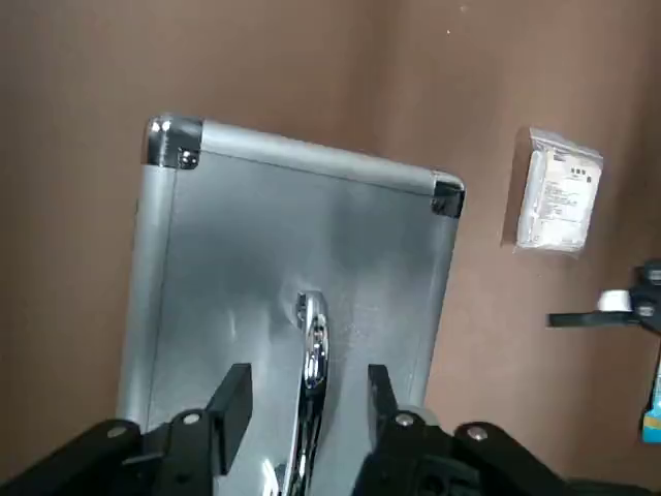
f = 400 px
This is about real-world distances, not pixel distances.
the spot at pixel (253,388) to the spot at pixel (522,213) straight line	13.3 in
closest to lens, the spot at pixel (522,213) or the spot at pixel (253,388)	the spot at pixel (253,388)
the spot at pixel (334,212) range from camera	7.4 in
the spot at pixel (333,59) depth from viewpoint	13.0 in
